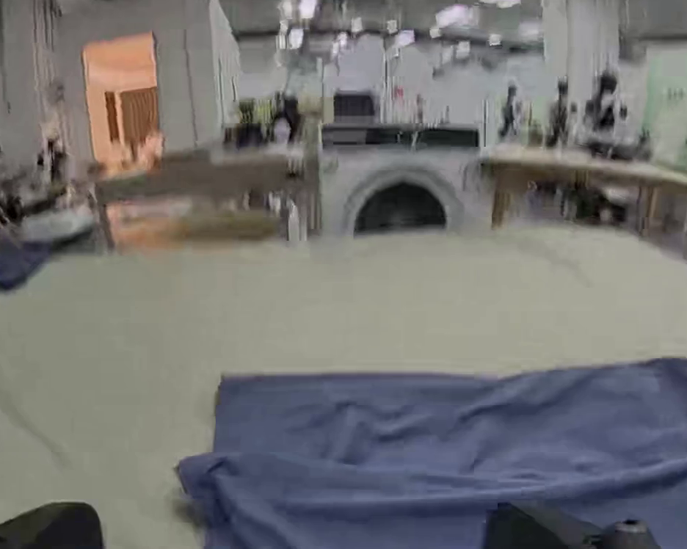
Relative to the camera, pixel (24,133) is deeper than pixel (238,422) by 397.2 centimeters.
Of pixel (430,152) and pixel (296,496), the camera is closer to pixel (296,496).
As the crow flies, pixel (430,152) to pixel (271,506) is 131.4 centimeters.
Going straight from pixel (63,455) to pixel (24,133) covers 607.4 centimeters.
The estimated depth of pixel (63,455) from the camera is 32.3 centimeters.
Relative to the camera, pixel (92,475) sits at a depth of 30.7 centimeters.
